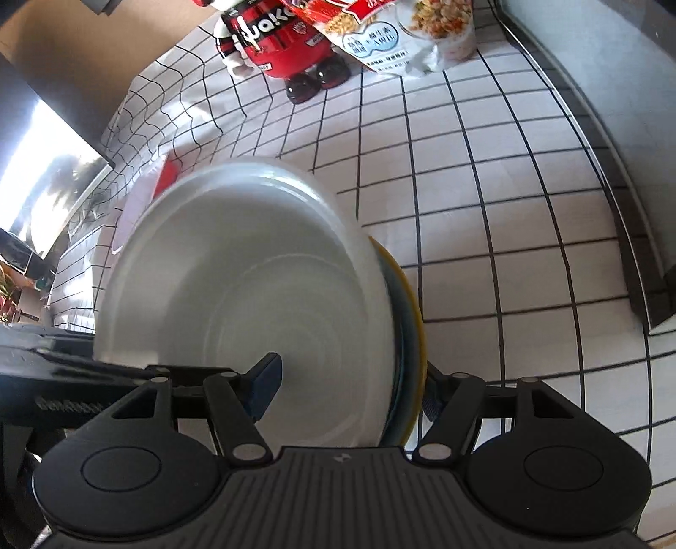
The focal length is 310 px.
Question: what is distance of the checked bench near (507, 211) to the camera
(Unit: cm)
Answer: 18.7 cm

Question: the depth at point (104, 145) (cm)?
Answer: 45.0 cm

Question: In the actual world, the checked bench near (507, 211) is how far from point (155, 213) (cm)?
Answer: 20.6 cm

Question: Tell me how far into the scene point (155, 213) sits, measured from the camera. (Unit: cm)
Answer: 11.9 cm

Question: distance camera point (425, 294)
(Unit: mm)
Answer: 195 mm

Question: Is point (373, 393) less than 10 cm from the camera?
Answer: yes

